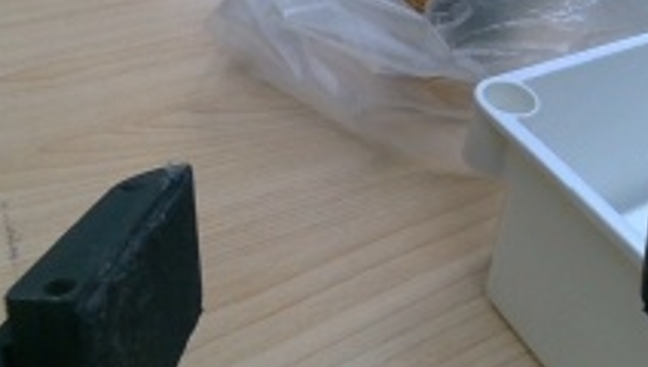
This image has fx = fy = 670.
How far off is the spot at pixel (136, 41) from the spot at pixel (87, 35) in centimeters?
2.5 centimeters
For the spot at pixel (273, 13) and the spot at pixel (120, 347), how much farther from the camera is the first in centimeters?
18.1 centimeters
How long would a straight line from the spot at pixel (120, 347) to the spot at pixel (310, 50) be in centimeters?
19.3 centimeters
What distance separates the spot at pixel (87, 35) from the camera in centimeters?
33.8 centimeters
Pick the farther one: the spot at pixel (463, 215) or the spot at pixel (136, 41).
the spot at pixel (136, 41)
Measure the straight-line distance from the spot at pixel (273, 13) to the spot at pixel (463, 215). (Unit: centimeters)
10.9 centimeters
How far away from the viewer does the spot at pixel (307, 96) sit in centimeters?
28.7 centimeters
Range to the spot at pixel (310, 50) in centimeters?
25.3 centimeters
